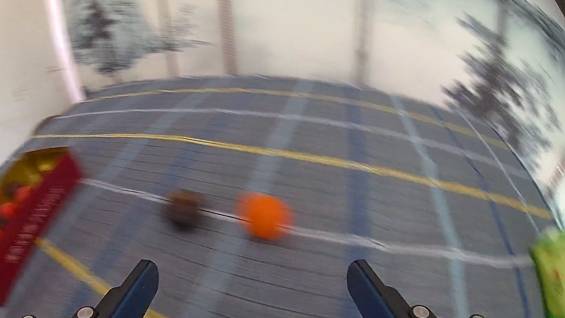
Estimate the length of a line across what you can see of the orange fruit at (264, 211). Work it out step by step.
Actual size ~ 3.4 cm
Edges: (257, 237), (270, 195)
Apparent size = sqrt((270 - 257)**2 + (237 - 195)**2) = 44 px
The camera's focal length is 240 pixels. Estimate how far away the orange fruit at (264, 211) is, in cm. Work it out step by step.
Depth = focal length * actual size / apparent size = 240 * 3.4 / 44 = 18.5 cm
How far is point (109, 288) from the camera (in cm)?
16.2
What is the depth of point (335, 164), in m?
0.264
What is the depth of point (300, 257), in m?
0.180
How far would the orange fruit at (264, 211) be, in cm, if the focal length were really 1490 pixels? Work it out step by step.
Depth = focal length * actual size / apparent size = 1490 * 3.4 / 44 = 115.1 cm
